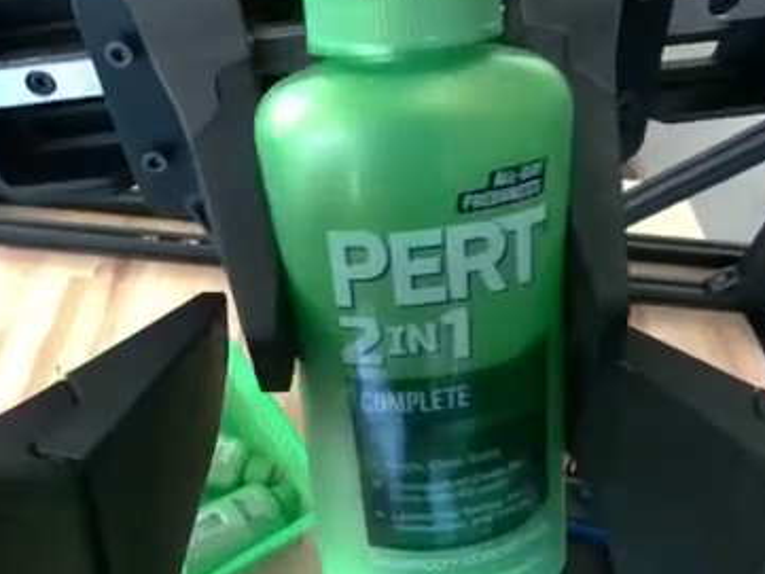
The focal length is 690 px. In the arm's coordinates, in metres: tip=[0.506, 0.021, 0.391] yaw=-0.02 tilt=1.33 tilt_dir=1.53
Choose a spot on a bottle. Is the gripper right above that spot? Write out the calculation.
Bottle: pixel (414, 136)
Spot straight below the gripper: (389, 339)
Gap right in the image ≈ -0.005 m (as if seen from straight overhead; perspective puts the point's pixel right of the landing spot)
Gap up in the image ≈ -0.015 m (as if seen from straight overhead; perspective puts the point's pixel above the landing spot)
Image right, in the arm's axes = (cos(yaw), sin(yaw)) = (cos(-0.02), sin(-0.02)) = (1.000, -0.020)
Image up, in the arm's axes = (-sin(yaw), cos(yaw)) = (0.020, 1.000)
Move = gap right · image right + gap up · image up = -0.005 · (1.000, -0.020) + (-0.015) · (0.020, 1.000) = (-0.005, -0.015) m
Goal = tip + move = (0.506, 0.021) + (-0.005, -0.015) = (0.501, 0.006) m
Length of the move = √((-0.005)² + (-0.015)²) = 0.016 m
Lined up (within 0.02 m)? 0.016 < 0.02, so yes
